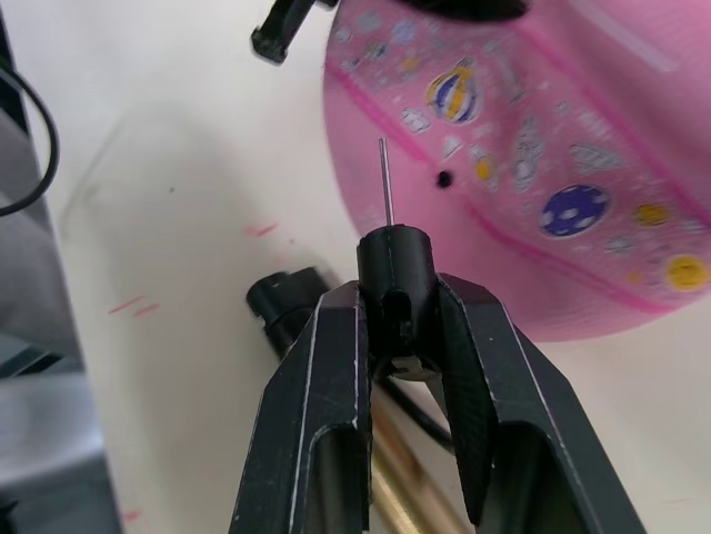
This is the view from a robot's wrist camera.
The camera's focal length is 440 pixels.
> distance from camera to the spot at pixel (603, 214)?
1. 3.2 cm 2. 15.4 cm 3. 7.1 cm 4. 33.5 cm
2.
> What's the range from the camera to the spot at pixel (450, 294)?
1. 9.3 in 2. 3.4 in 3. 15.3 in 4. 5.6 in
2.
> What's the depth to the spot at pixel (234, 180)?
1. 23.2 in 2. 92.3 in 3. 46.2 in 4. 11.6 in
4.
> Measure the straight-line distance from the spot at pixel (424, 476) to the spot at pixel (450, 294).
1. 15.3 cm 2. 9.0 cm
1.
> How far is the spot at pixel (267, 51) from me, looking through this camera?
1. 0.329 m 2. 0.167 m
2.
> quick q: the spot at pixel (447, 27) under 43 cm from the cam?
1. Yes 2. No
1.
